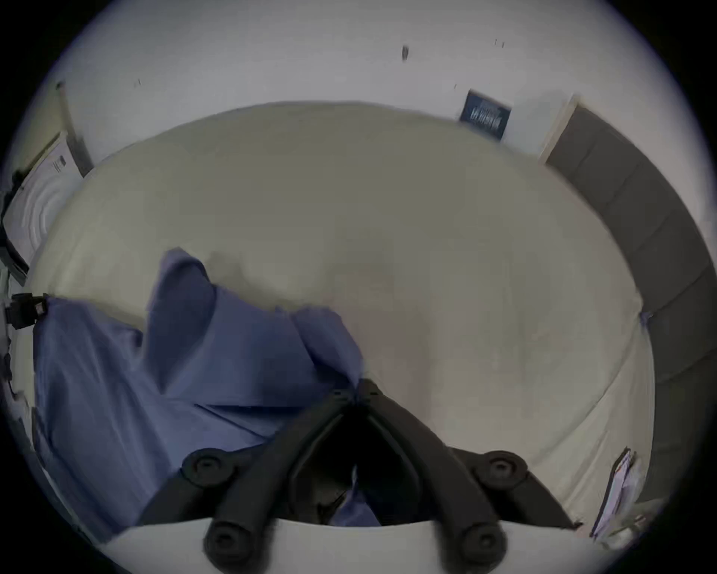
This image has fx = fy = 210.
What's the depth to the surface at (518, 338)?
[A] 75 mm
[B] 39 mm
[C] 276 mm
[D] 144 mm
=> D
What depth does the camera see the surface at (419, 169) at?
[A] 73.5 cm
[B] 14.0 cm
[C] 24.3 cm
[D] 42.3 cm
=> C
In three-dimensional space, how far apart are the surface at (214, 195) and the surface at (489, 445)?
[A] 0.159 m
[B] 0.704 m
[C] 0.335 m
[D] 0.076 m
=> C
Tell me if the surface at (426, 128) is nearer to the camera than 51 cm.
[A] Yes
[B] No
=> A
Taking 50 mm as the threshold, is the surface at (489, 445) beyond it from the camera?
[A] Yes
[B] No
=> A
